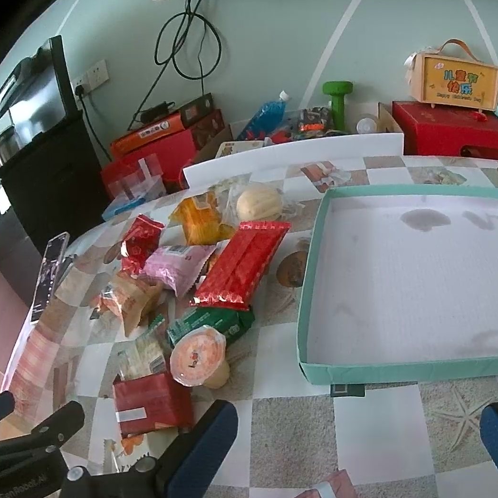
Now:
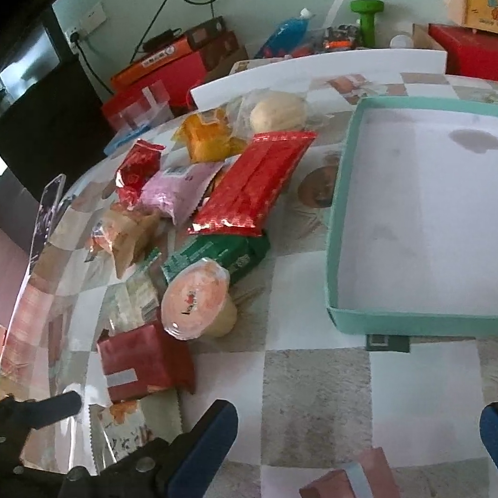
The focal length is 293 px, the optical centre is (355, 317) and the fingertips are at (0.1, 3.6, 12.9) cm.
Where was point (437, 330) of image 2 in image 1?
[387, 377]
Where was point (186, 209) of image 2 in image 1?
[186, 284]
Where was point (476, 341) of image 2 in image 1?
[419, 385]
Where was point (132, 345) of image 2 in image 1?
[144, 388]
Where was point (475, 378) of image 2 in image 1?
[419, 413]
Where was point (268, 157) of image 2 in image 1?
[252, 244]
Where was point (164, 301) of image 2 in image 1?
[173, 357]
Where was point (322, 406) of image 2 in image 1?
[298, 441]
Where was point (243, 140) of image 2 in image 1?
[231, 226]
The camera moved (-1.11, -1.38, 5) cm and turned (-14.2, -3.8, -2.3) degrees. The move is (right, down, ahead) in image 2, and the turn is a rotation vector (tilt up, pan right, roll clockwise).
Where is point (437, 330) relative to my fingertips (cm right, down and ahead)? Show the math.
In image 1: (387, 377)
Lens distortion: too large to triangulate
Estimated depth ~ 14.8 cm
Right of the camera ~ 4.3 cm
Down from the camera ~ 0.7 cm
From the fingertips = (right, down, depth) - fingertips = (4.3, 0.7, 14.8) - (0.1, 3.6, 12.9) = (4.2, -2.9, 1.9) cm
Would closing now pinch that exact spot? no
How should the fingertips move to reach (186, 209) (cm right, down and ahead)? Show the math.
In image 1: (186, 284)
Lens distortion: too large to triangulate
Estimated depth ~ 19.4 cm
Right of the camera ~ -13.6 cm
Down from the camera ~ -8.6 cm
From the fingertips = (right, down, depth) - fingertips = (-13.6, -8.6, 19.4) - (0.1, 3.6, 12.9) = (-13.7, -12.2, 6.5) cm
Would closing now pinch that exact spot? no
